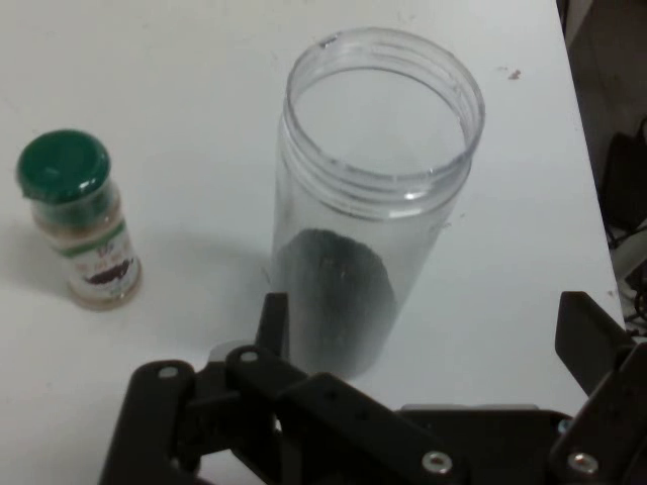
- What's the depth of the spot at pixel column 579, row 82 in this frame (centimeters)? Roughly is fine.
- 119 cm
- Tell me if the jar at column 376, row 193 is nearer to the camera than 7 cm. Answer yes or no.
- no
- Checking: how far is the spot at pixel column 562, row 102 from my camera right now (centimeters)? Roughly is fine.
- 43 cm
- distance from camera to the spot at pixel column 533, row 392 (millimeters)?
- 326 mm
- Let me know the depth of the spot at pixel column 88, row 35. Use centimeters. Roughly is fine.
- 43 cm
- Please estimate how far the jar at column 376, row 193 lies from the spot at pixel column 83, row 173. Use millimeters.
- 138 mm
